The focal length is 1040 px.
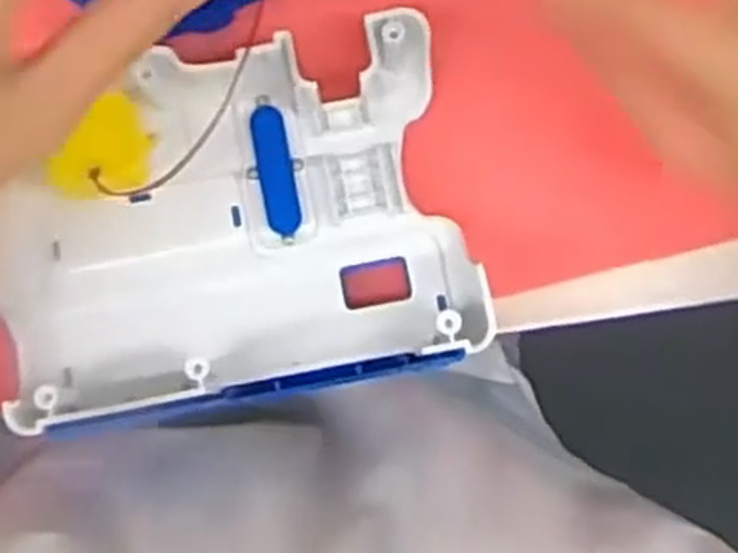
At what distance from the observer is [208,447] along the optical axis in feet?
1.464

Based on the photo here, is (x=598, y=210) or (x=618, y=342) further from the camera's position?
(x=618, y=342)

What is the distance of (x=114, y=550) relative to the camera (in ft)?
1.159

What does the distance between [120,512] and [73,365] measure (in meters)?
0.072

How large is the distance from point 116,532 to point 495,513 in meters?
0.134

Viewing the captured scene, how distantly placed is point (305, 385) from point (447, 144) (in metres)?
0.116

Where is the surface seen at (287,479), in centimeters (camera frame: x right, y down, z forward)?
(-3.2, 8.0, 41.2)

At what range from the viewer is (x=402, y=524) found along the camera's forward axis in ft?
1.213

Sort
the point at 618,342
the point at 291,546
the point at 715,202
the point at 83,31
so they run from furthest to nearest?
1. the point at 618,342
2. the point at 715,202
3. the point at 291,546
4. the point at 83,31

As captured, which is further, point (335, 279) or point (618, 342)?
point (618, 342)

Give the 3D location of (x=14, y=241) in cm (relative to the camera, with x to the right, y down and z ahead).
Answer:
(-14.3, -1.4, 41.5)

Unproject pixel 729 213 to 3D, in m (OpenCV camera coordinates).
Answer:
(0.137, -0.024, 0.401)

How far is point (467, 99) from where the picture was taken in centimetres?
42.9

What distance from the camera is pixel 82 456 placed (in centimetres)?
44.0

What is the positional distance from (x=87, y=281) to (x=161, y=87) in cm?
8.6

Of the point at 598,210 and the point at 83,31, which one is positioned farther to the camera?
the point at 598,210

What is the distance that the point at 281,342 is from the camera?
418 millimetres

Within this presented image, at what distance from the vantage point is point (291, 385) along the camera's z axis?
1.358 feet

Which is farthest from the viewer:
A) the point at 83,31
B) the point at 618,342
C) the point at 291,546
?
the point at 618,342

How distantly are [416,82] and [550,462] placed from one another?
6.77 inches

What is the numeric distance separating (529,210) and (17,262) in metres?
0.210

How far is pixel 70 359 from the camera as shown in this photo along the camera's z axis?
423 mm

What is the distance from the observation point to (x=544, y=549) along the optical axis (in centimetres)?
36.3
